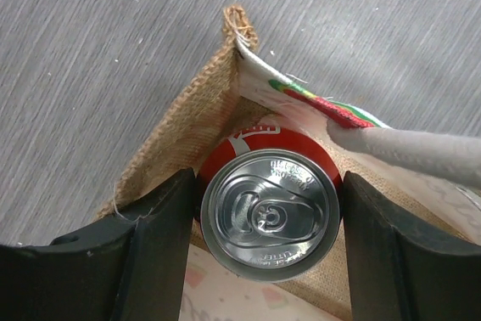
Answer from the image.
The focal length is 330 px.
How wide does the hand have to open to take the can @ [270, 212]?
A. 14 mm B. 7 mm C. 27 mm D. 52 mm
D. 52 mm
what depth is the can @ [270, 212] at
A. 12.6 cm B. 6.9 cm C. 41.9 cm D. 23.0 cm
A. 12.6 cm
